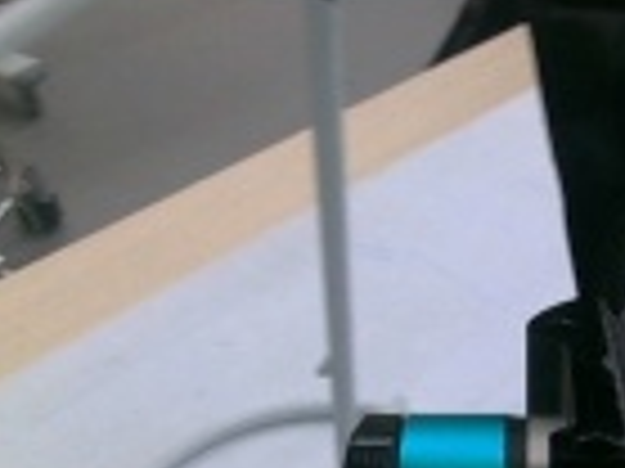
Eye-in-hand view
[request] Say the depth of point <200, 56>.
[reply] 190.5 cm
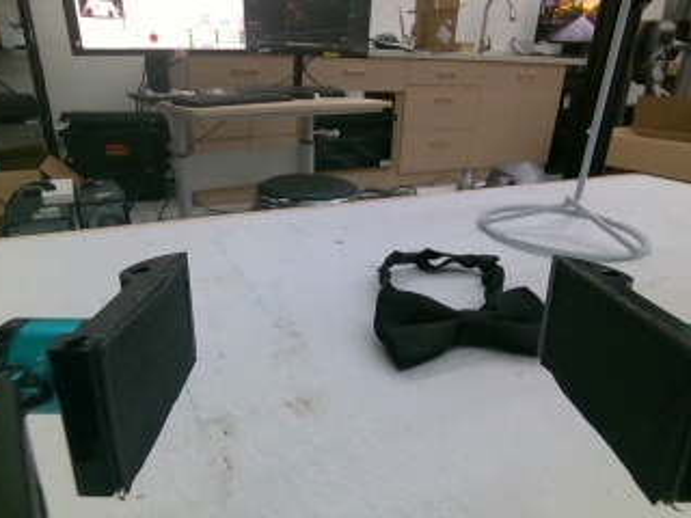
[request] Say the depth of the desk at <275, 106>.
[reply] 146.8 cm
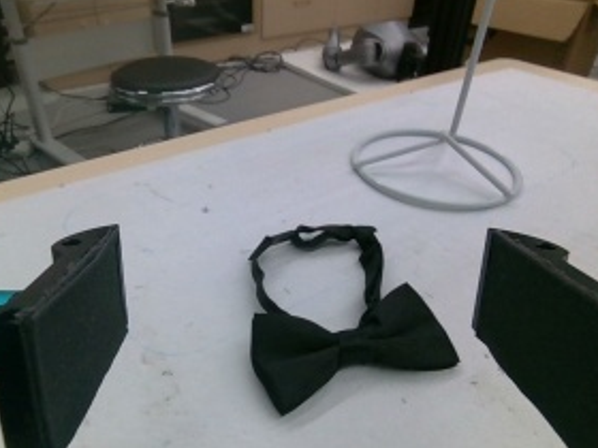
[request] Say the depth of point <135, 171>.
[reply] 38.0 cm
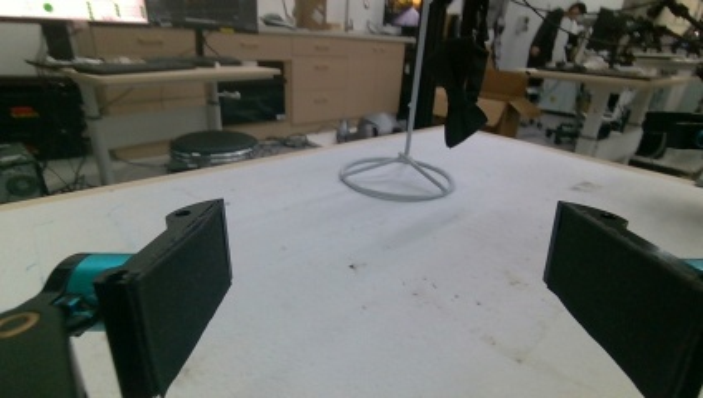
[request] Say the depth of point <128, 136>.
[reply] 167.2 cm
